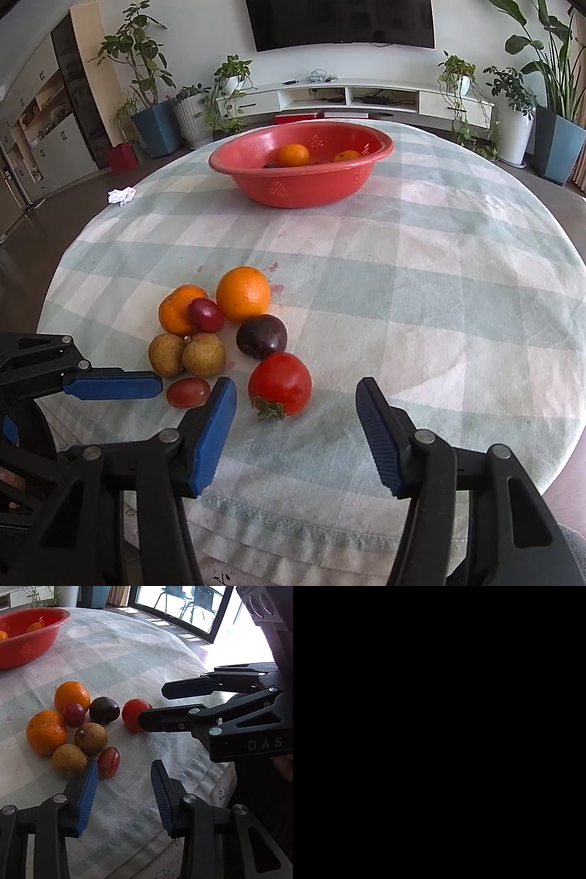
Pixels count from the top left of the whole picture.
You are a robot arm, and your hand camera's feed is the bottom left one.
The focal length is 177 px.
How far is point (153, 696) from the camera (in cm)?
21.5
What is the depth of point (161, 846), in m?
0.10
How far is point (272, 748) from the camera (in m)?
0.07
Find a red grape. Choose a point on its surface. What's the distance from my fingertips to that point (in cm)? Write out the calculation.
Where the fingertips would meet: at (123, 766), depth: about 13.1 cm
Red grape: at (109, 762), depth: about 13.3 cm
Forward = object depth - fingertip depth = 13.3 - 13.1 = 0.2 cm
Right of the fingertips: about -1.1 cm
Down from the fingertips: about -0.2 cm
Total distance = sqrt(forward^2 + right^2 + down^2) = sqrt(0.2^2 + (-1.1)^2 + (-0.2)^2) = 1.1 cm
